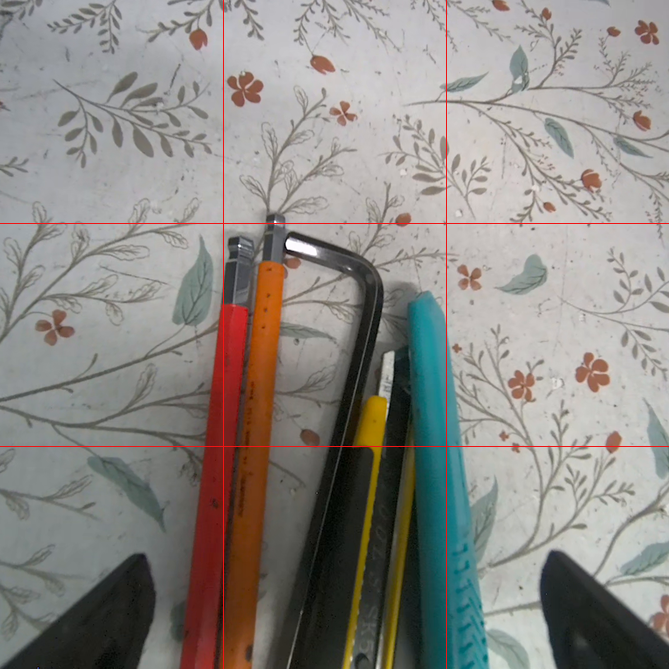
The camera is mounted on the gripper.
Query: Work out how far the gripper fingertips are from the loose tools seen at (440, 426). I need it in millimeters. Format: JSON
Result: {"result_mm": 64}
